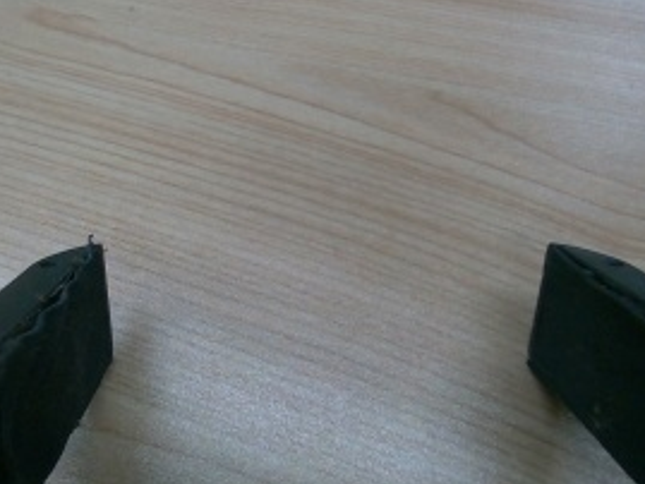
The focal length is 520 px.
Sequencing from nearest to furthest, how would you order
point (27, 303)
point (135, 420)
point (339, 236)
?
1. point (27, 303)
2. point (135, 420)
3. point (339, 236)

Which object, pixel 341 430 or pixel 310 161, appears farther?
pixel 310 161

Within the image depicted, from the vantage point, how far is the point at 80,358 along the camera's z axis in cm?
7.6

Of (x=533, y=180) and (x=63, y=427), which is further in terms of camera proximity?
(x=533, y=180)

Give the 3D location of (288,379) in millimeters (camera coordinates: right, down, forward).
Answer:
(-7, 26, 99)

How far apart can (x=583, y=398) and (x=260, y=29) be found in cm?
11.9

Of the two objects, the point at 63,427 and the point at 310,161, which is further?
the point at 310,161

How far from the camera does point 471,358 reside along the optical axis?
0.10 metres

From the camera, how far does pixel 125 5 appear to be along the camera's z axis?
0.483 feet

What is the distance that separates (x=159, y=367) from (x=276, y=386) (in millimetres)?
23

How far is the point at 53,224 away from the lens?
0.11m

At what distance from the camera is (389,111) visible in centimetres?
13.3

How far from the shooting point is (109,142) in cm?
12.3

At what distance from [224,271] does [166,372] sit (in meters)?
0.02

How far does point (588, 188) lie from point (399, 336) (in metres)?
0.06

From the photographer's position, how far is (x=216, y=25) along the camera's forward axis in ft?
0.48

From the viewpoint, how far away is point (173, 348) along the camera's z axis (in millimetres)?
101

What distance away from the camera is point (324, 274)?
110mm

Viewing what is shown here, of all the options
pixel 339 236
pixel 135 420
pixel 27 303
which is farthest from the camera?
pixel 339 236

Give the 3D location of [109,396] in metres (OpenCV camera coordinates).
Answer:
(-0.040, 0.029, 0.095)

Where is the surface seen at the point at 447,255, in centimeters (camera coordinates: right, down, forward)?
(2.6, 0.3, 11.5)

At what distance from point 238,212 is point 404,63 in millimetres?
63

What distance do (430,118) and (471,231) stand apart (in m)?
0.03
